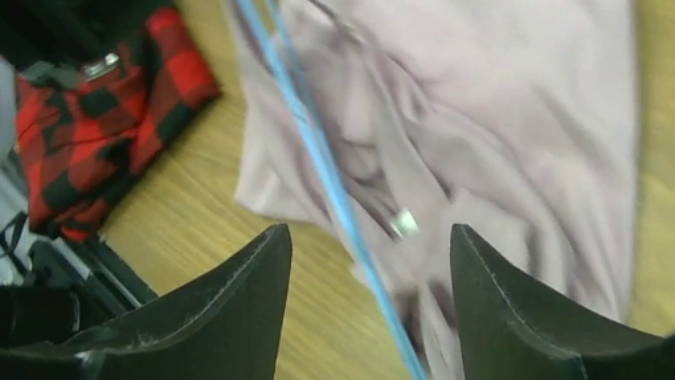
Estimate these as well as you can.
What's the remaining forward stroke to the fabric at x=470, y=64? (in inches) approximately 7.4 inches
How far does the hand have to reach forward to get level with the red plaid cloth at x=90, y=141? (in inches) approximately 9.6 inches
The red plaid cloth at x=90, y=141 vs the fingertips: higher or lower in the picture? higher
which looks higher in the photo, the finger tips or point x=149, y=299 the finger tips
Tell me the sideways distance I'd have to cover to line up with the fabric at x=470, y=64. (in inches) right 2.4 inches
